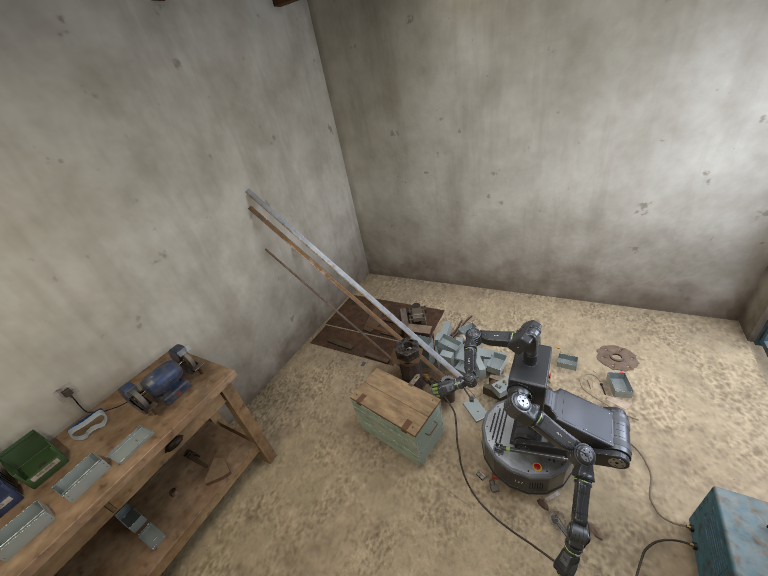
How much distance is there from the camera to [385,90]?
9.657 ft

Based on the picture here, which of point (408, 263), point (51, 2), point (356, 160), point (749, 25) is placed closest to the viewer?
point (51, 2)

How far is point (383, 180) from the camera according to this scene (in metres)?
3.460

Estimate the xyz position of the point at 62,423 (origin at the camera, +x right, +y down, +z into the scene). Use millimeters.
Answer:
(-1702, 717, 1754)

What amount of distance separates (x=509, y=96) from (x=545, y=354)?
2.015 m

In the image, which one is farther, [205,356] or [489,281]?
[489,281]

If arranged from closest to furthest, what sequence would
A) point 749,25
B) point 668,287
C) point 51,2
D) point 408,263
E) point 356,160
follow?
point 51,2 → point 749,25 → point 668,287 → point 356,160 → point 408,263

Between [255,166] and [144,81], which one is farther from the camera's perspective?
[255,166]

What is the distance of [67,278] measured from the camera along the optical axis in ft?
5.562

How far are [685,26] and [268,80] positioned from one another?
275.9 cm

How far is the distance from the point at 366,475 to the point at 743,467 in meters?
2.156

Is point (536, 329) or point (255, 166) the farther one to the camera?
point (255, 166)

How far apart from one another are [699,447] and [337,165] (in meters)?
3.577

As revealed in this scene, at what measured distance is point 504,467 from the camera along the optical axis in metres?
1.851

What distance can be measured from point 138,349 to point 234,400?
0.673 m

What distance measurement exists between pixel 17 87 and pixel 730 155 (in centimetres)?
395.4

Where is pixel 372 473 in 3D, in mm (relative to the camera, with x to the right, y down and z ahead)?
(-75, 1216, 2173)

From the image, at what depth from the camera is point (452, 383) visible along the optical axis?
1.813 metres

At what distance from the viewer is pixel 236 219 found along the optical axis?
8.221ft

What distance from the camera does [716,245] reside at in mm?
2475

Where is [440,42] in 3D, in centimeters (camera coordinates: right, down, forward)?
(43.6, -189.3, 255.6)

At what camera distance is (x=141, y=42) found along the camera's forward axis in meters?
1.839

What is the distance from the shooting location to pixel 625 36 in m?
2.090
